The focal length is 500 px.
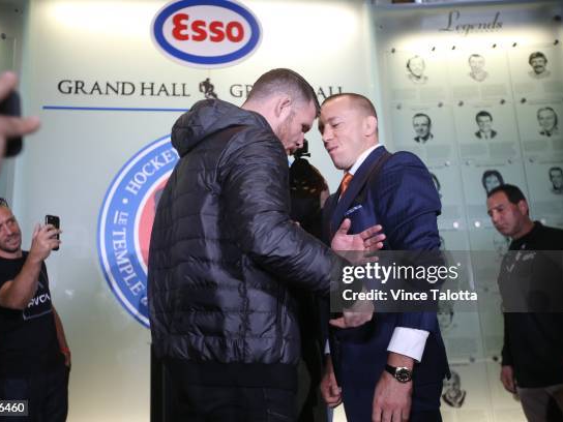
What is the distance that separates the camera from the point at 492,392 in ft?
10.3

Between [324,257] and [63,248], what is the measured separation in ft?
7.19

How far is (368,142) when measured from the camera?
1857 millimetres

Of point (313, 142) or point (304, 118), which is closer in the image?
point (304, 118)

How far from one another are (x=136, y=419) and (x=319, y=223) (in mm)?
1551

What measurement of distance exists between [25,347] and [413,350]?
205 cm

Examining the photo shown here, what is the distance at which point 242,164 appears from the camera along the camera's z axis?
130 centimetres

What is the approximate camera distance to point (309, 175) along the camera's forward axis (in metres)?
2.98

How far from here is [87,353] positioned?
286cm

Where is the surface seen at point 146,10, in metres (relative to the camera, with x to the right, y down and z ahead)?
(-0.90, -1.34, 3.32)

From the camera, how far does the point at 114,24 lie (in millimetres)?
3271

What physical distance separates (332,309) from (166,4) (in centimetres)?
271

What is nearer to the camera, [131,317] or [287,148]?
[287,148]

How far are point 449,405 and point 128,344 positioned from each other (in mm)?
1988

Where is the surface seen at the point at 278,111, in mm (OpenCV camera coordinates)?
(-9, -336, 1681)

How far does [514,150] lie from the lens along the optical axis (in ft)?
11.2

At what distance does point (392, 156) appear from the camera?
5.42 feet

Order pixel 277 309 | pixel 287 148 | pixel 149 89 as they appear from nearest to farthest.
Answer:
pixel 277 309 < pixel 287 148 < pixel 149 89

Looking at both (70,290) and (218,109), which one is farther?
(70,290)

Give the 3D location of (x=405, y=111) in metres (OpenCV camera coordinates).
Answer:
(0.85, -0.69, 3.44)

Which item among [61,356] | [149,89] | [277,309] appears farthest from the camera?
[149,89]

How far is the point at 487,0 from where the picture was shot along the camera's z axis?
3556mm

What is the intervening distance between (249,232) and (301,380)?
108 centimetres
